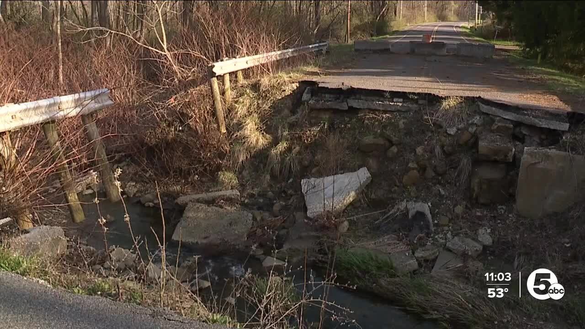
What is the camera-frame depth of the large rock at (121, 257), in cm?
580.1
